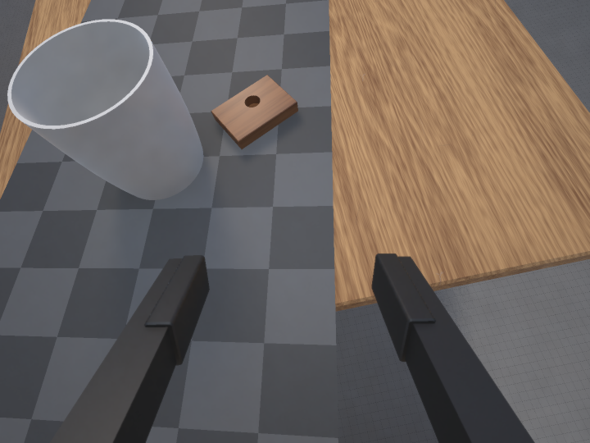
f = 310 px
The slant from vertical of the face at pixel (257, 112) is 90 deg.
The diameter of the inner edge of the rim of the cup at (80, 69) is 8.1 centimetres.
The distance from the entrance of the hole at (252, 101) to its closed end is 0.9 centimetres.
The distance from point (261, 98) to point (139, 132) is 11.7 centimetres.
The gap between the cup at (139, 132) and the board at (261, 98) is 2.1 centimetres.
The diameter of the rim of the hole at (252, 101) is 1.4 centimetres.
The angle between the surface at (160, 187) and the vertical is 8 deg.
